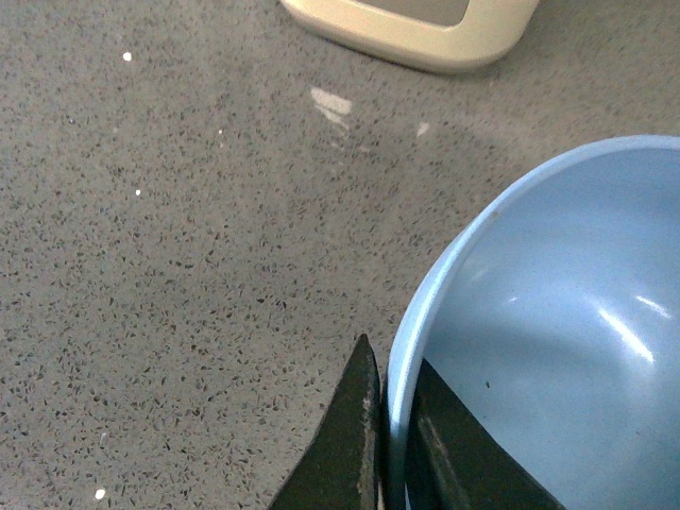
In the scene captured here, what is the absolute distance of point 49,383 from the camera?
18.7 centimetres

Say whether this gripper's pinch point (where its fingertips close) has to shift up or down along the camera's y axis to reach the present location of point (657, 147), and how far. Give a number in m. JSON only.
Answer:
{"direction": "up", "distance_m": 0.045}

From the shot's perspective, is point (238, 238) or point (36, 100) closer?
point (238, 238)

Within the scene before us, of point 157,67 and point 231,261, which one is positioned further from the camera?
point 157,67

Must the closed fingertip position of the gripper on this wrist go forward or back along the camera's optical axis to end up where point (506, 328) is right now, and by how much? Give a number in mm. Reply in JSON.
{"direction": "forward", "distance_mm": 27}

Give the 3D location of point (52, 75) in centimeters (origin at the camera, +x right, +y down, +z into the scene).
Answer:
(-16.8, -10.8, 24.5)

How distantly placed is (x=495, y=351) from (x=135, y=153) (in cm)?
20.7

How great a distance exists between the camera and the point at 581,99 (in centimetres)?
25.5

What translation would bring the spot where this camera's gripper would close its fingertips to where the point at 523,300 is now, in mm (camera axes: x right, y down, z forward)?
(47, -10, 26)

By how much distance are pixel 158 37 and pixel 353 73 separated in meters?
0.122

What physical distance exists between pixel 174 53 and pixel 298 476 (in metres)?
0.266

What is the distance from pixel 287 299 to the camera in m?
0.205

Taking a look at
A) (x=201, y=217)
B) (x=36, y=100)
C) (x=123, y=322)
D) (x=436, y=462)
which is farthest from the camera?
(x=36, y=100)

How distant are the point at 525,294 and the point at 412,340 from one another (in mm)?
66

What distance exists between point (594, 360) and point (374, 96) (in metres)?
0.183

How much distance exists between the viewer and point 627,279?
0.130 m

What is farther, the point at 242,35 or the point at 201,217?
the point at 242,35

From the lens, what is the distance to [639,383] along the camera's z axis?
132mm

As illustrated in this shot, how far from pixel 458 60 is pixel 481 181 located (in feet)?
0.213

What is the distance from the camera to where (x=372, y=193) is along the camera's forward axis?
22.6 centimetres

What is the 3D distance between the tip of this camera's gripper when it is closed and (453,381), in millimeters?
35

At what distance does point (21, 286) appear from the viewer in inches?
7.95

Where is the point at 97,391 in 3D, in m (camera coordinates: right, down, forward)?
(-0.108, 0.058, 0.187)

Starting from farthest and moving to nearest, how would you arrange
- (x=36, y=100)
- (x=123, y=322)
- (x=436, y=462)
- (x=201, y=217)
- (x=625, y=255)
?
(x=36, y=100), (x=201, y=217), (x=123, y=322), (x=625, y=255), (x=436, y=462)

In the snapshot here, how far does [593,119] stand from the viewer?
250mm

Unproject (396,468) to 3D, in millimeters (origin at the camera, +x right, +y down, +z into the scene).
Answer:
(10, 37, 75)

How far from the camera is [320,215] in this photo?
0.725ft
